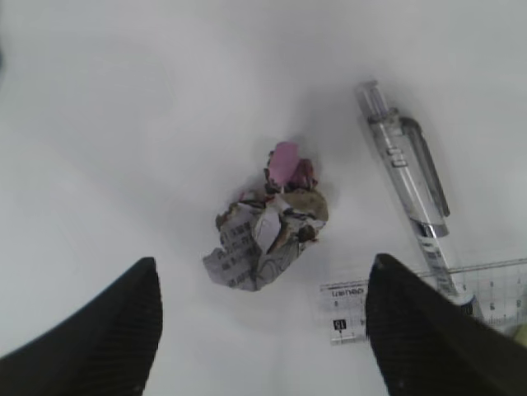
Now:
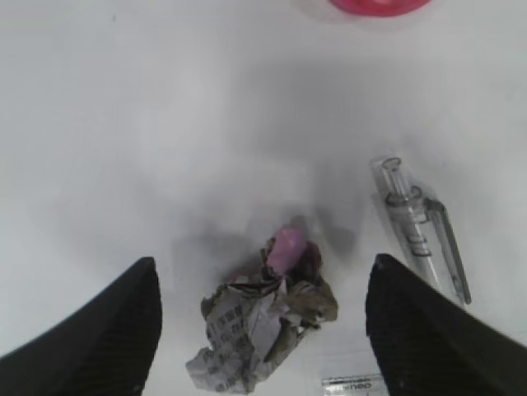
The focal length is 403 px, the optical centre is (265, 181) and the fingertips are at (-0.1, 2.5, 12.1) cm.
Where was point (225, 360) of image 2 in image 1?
[236, 262]
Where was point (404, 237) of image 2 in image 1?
[385, 151]
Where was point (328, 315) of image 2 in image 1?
[320, 215]
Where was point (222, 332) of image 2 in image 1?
[234, 240]
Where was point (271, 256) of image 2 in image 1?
[271, 167]
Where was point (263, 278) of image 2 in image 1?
[266, 192]
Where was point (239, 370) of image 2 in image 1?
[248, 271]
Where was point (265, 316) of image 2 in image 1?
[268, 221]
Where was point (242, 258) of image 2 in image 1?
[249, 181]
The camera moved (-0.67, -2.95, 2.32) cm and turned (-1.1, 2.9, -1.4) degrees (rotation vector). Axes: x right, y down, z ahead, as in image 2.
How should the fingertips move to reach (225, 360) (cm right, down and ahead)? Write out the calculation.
In image 1: (236, 262)
Lens distortion: small
Corrected for the turn = (236, 262) rotated by (1.1, -2.9, 1.4) degrees = (214, 253)
Parallax in y = 253 - 360 = -107 px
Pixels from centre = 253 - 181 = 72 px
Depth = (focal length · move down - pixels from centre · move ahead) / parallax = (403 · (-2.95) - 72 · 2.32) / (-107) = (-1188.85 - 167.04) / (-107) = -1355.89 / (-107) = 12.7 cm
Right of the camera = (x - centre x) · depth / focal length = (225 - 265) · 12.7 / 403 = -1.3 cm
Down from the camera = (y - centre y) · depth / focal length = (360 - 181) · 12.7 / 403 = 5.6 cm
From the fingertips = (right, down, depth) - fingertips = (-1.3, 5.6, 12.7) - (-0.1, 2.5, 12.1) = (-1.2, 3.1, 0.6) cm
Between the fingers? no
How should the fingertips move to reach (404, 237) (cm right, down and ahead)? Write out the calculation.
In image 1: (385, 151)
Lens distortion: small
Corrected for the turn = (385, 151) rotated by (1.1, -2.9, 1.4) degrees = (364, 146)
Parallax in y = 146 - 237 = -91 px
Pixels from centre = 146 - 181 = -35 px
Depth = (focal length · move down - pixels from centre · move ahead) / parallax = (403 · (-2.95) - (-35) · 2.32) / (-91) = (-1188.85 - (-81.2)) / (-91) = -1107.65 / (-91) = 12.2 cm
Right of the camera = (x - centre x) · depth / focal length = (404 - 265) · 12.2 / 403 = 4.2 cm
Down from the camera = (y - centre y) · depth / focal length = (237 - 181) · 12.2 / 403 = 1.7 cm
From the fingertips = (right, down, depth) - fingertips = (4.2, 1.7, 12.2) - (-0.1, 2.5, 12.1) = (4.3, -0.8, 0.1) cm
Between the fingers? maybe
